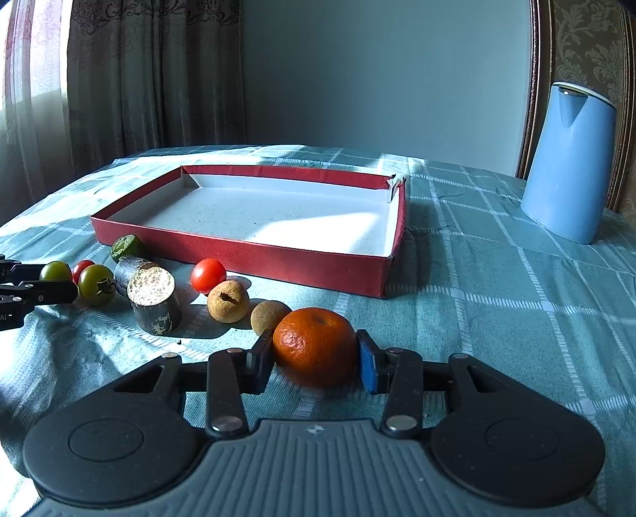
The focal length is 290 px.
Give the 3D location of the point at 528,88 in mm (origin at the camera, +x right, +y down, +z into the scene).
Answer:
(666, -548, 621)

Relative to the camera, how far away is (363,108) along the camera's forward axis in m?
1.034

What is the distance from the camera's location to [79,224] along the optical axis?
0.326 m

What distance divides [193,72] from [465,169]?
3.751 feet

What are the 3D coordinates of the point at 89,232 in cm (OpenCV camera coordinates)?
(-28.9, -4.1, 30.1)

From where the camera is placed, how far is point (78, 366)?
0.457 ft

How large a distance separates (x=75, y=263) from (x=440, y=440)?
0.349m

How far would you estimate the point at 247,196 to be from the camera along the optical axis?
0.373 m

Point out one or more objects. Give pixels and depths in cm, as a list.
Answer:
- red cherry tomato (208, 275): 20.9 cm
- checked teal tablecloth (497, 298): 21.1 cm

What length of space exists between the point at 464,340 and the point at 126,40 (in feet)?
3.866

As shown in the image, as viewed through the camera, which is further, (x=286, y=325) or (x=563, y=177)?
(x=563, y=177)

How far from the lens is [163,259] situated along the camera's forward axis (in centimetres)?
25.2

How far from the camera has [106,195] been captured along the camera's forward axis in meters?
0.412

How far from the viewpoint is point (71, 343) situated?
154 mm

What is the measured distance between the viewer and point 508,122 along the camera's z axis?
77.1cm

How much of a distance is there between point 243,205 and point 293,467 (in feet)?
1.099
